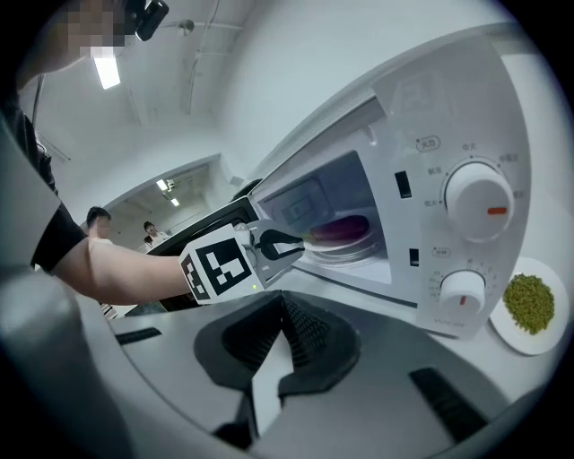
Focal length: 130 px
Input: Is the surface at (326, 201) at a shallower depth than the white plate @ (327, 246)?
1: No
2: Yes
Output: 1: No
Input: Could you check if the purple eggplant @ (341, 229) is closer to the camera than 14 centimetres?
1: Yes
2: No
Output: 2: No
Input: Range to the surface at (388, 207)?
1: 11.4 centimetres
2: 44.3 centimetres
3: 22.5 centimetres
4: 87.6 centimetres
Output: 1: 11.4 centimetres
